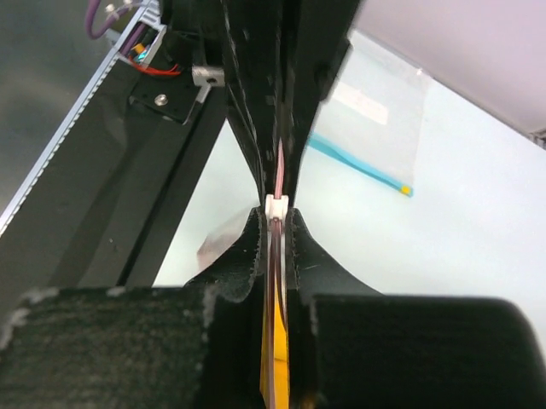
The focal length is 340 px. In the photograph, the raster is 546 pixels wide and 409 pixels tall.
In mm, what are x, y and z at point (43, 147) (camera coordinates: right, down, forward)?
(-268, -44, 364)

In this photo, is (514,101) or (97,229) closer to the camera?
(97,229)

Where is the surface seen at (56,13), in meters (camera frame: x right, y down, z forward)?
(-0.294, -0.225, 0.426)

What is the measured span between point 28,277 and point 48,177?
0.11 metres

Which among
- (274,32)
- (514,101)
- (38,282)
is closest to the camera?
(274,32)

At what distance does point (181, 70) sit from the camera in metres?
0.43

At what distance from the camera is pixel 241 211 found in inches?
16.68

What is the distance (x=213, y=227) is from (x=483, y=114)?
62.6 cm

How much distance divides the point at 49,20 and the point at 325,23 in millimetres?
454

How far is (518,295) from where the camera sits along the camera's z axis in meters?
0.56

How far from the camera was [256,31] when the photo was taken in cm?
12.8

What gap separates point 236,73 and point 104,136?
0.31 metres

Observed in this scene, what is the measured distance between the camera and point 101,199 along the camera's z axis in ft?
1.20

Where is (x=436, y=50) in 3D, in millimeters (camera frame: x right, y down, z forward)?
(301, -263, 635)

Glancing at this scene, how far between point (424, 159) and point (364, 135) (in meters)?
0.13

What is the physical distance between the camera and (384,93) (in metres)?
0.60

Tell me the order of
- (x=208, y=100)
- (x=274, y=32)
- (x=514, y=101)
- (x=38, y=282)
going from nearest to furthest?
(x=274, y=32), (x=38, y=282), (x=208, y=100), (x=514, y=101)

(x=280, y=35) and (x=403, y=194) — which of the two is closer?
(x=280, y=35)

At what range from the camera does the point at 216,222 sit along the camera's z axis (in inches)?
16.10

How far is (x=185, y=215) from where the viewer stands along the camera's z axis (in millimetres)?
400

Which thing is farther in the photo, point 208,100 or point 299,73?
point 208,100

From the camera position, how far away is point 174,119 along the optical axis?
0.42m

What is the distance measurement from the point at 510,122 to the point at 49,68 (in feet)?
2.80
